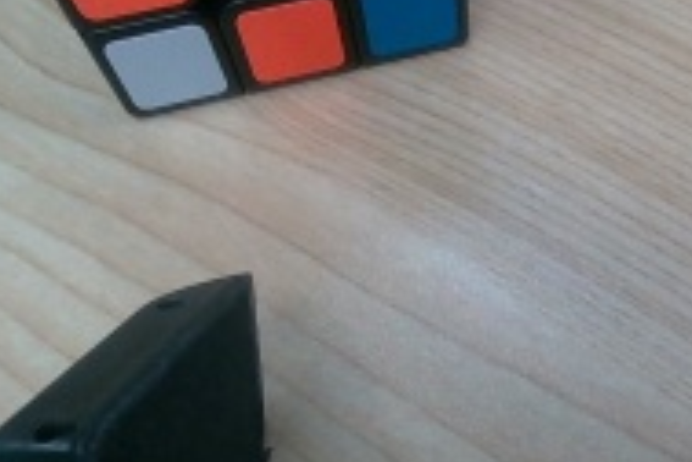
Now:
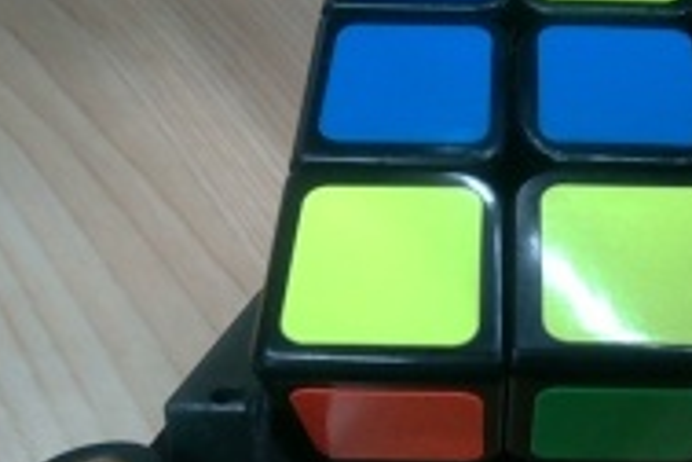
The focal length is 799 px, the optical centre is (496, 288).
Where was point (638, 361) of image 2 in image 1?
moved
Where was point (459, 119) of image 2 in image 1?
out of view
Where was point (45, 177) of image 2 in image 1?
out of view
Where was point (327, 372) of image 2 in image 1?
on the gripper
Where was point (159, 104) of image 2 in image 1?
out of view
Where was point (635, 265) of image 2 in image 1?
out of view
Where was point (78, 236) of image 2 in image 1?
out of view
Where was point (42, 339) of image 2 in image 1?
out of view
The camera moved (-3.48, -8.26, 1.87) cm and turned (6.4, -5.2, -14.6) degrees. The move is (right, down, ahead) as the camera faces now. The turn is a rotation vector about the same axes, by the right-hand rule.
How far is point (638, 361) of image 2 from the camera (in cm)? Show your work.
Same point in image 1: it moved, so can't triangulate
Estimated depth ~ 5.2 cm
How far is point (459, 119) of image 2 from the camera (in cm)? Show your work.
Same point in image 1: out of view, so can't triangulate
Estimated depth ~ 6.2 cm
